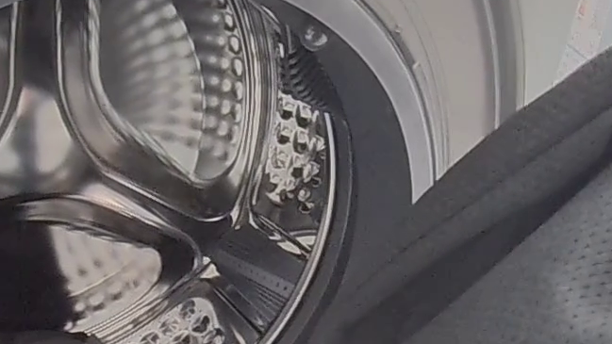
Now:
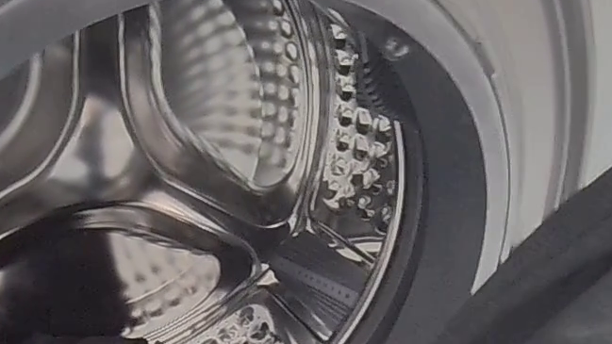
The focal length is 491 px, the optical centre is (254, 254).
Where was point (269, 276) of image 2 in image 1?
[210, 269]
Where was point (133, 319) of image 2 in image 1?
[75, 313]
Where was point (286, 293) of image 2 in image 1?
[227, 286]
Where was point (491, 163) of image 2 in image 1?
[416, 154]
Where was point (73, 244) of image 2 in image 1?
[14, 237]
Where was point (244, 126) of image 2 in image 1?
[187, 119]
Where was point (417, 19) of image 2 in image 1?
[331, 8]
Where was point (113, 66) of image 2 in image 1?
[50, 58]
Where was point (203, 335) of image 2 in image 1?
[144, 329]
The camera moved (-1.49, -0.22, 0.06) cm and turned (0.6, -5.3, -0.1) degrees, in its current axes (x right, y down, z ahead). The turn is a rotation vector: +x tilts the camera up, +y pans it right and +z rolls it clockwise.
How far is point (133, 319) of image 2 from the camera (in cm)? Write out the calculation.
Same point in image 1: (75, 313)
Lens distortion: too large to triangulate
Depth ≈ 55.5 cm
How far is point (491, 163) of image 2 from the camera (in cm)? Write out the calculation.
Same point in image 1: (416, 154)
Lens distortion: too large to triangulate
Depth ≈ 22.3 cm
